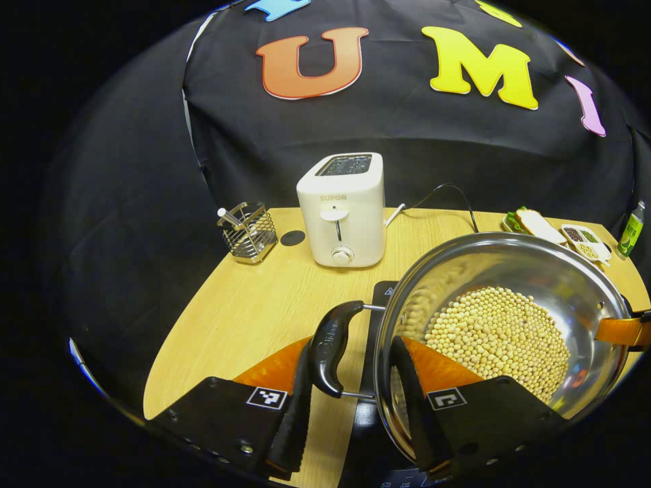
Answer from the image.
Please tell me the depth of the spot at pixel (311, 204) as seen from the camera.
The spot at pixel (311, 204) is at a depth of 0.286 meters.
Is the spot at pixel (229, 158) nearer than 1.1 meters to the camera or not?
yes
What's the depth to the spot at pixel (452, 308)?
The spot at pixel (452, 308) appears at a camera distance of 0.180 meters.
